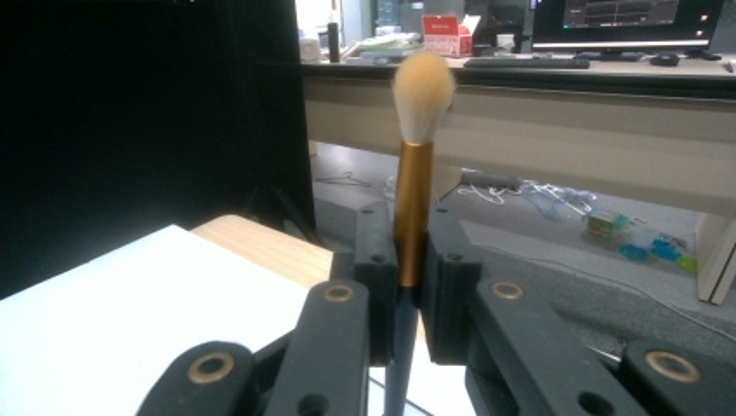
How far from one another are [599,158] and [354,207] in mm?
1170

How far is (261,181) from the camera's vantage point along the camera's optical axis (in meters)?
1.506

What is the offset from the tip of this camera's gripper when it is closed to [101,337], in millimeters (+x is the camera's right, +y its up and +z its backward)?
(-277, -124, -265)

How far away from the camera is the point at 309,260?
1.665ft

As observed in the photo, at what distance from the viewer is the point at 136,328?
0.385 meters

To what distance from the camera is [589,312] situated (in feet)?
4.195

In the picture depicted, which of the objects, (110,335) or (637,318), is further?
(637,318)

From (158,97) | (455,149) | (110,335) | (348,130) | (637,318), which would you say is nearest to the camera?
(110,335)

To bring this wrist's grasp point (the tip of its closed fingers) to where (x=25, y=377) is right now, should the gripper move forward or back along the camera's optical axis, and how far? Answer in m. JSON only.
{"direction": "forward", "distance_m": 0.226}

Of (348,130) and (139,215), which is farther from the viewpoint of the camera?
(348,130)

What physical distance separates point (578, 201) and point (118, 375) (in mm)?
2070

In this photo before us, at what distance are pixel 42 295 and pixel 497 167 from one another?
1.424 m

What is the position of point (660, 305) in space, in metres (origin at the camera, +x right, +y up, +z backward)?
(0.999, -0.336, -1.279)

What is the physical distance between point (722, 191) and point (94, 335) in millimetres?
1521

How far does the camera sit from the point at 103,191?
3.319 ft

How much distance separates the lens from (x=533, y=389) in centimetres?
5.0

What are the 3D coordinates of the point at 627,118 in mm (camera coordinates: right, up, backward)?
(814, 280, -1175)

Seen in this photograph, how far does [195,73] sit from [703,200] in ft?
5.365

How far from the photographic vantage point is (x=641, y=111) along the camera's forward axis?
3.761 ft

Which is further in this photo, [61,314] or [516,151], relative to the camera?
[516,151]

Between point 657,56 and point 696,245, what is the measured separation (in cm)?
77.9

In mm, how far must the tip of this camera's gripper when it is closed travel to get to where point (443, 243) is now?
30

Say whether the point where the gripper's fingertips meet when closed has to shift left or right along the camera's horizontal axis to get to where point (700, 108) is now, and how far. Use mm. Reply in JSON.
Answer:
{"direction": "right", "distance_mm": 928}

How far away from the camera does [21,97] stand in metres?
0.827

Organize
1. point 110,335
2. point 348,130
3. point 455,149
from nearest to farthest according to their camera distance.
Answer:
point 110,335 → point 455,149 → point 348,130

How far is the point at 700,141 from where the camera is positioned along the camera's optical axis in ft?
3.568

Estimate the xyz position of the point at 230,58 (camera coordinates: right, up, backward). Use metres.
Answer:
(-0.474, 0.516, -1.294)
